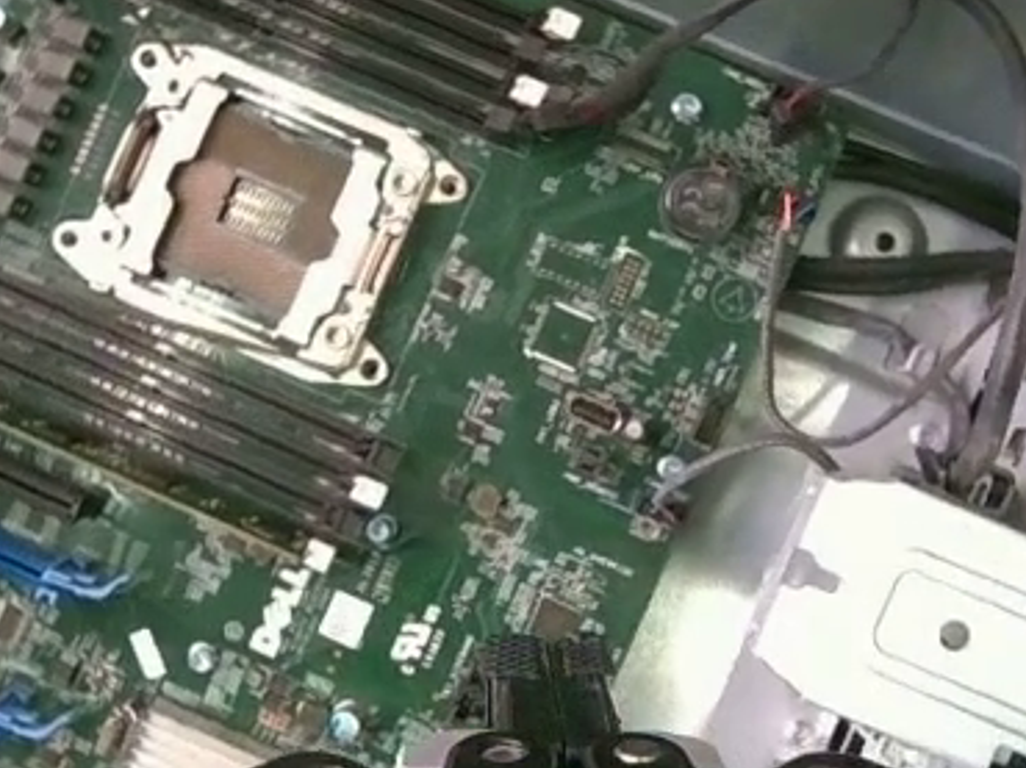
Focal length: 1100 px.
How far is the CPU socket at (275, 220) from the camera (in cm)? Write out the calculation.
Physical size ≈ 8.5 cm
Edges: (117, 153), (392, 271)
Size in the image = √((392 - 117)² + (271 - 153)²) = 299 px
Depth = focal length · physical size / size in the image = 1100 · 8.5 / 299 = 31.3 cm
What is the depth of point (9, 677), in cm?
30.7
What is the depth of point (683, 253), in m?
0.31
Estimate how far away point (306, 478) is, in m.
0.30
